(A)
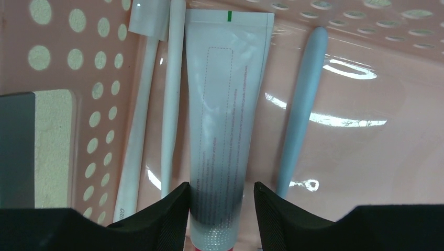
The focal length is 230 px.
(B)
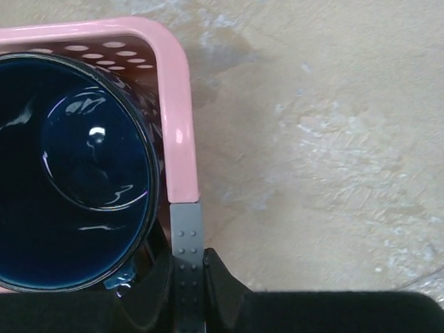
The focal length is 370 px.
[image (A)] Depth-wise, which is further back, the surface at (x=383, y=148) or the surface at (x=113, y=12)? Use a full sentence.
Comparing how far the surface at (x=383, y=148) and the surface at (x=113, y=12) are from the camera, the farther is the surface at (x=383, y=148).

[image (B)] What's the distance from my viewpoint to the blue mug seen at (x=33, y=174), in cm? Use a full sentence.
The blue mug seen at (x=33, y=174) appears at a camera distance of 18.5 cm.

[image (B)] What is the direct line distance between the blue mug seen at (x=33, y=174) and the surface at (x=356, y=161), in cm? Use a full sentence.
The surface at (x=356, y=161) lies at a distance from the blue mug seen at (x=33, y=174) of about 17.3 cm.

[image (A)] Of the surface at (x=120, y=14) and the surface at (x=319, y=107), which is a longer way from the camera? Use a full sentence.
Checking the surface at (x=120, y=14) against the surface at (x=319, y=107), the farther from the camera turns out to be the surface at (x=319, y=107).

